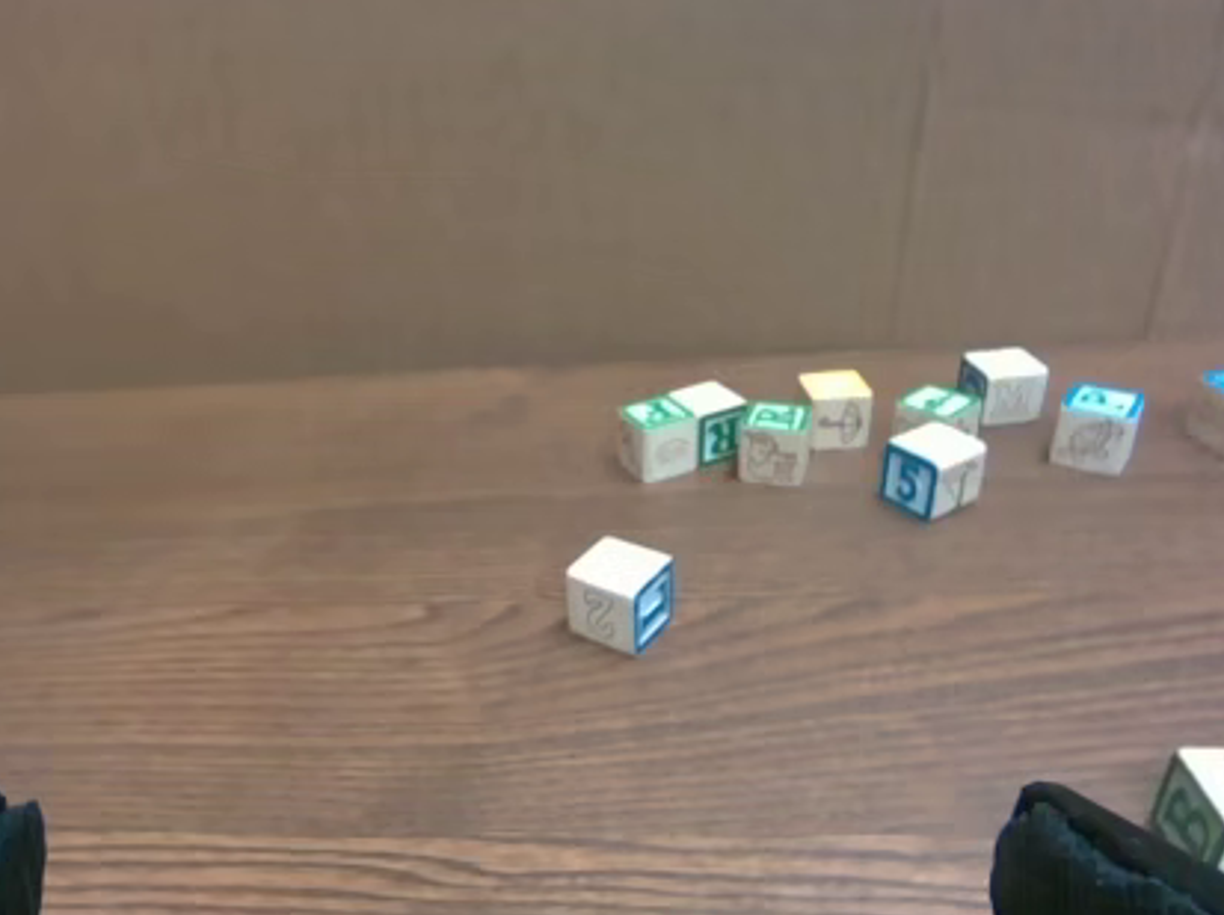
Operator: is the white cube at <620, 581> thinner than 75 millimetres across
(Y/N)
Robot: Y
